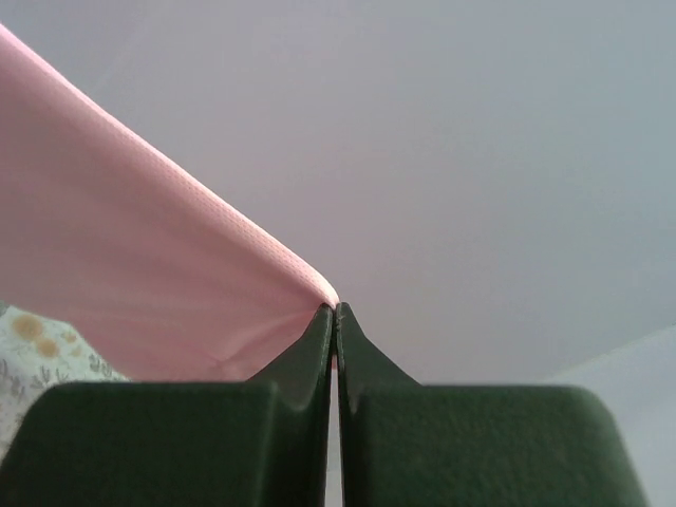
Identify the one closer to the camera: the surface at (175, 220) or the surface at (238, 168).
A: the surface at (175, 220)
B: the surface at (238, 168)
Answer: A
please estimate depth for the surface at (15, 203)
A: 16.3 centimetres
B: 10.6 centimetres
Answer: A
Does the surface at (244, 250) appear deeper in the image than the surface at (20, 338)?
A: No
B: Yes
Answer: A
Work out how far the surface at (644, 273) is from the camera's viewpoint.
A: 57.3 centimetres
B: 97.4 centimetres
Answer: A
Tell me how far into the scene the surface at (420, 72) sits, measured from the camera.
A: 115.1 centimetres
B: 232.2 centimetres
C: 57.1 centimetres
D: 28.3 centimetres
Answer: C
